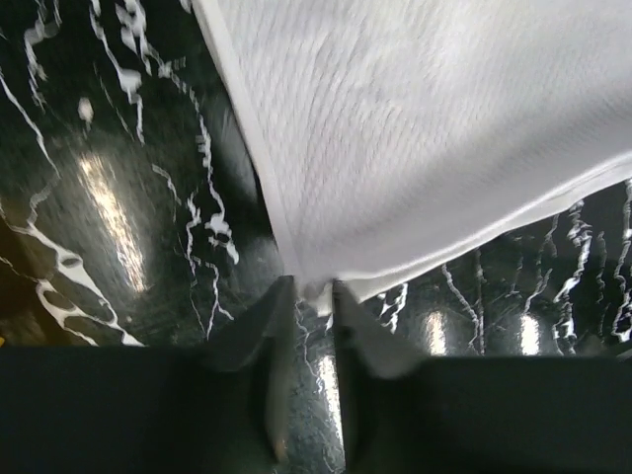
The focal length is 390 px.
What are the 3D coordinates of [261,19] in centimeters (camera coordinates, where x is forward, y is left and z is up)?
(15.6, 2.3, 9.1)

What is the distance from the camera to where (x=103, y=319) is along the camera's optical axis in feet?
0.596

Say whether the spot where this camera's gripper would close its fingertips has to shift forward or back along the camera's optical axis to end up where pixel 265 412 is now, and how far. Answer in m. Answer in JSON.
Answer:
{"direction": "back", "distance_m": 0.086}

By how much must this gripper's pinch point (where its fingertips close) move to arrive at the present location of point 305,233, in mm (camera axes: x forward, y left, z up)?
(34, 4, 23)

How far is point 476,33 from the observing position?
17.4cm

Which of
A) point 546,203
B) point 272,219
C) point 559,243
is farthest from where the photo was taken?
point 559,243

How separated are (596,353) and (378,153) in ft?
0.888

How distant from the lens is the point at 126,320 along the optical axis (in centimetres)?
18.5

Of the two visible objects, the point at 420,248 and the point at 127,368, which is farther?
the point at 420,248

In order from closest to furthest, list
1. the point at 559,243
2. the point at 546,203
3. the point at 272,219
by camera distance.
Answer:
the point at 272,219, the point at 546,203, the point at 559,243

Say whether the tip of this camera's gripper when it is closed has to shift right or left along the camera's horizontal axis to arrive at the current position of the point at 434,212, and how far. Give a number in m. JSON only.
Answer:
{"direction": "right", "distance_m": 0.062}

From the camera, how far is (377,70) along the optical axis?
0.167m

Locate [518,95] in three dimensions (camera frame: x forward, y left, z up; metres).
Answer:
(0.192, -0.101, 0.073)

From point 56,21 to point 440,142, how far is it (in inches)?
6.60

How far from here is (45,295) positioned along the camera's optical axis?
0.560ft

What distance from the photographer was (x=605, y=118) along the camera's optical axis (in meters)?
0.207

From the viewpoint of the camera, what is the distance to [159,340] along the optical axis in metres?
0.194

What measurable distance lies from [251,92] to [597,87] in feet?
0.598

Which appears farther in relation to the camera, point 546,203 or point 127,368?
point 546,203

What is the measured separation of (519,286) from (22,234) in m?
0.281

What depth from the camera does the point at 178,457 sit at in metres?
0.034

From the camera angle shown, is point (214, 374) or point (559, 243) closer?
point (214, 374)

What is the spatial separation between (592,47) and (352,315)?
0.657ft

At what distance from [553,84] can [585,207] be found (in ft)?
0.327

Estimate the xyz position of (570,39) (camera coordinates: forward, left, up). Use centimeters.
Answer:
(19.1, -12.7, 10.1)

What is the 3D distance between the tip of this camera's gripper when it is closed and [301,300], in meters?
0.063

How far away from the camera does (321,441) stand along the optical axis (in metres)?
0.249
